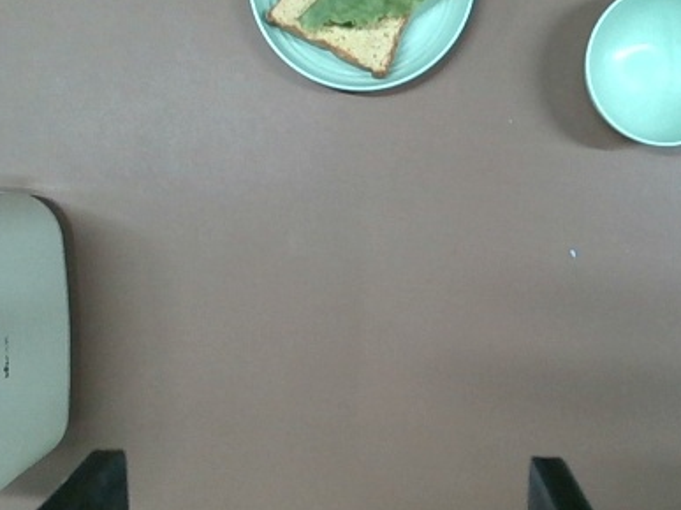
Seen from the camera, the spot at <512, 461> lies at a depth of 64 centimetres.
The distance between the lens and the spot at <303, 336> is 64 centimetres.
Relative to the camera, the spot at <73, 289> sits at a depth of 66 centimetres.
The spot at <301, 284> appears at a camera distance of 64 centimetres.
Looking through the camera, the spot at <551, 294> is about 62 centimetres away.
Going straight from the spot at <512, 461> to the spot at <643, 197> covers 27 centimetres.
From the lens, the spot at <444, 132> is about 61 centimetres away.
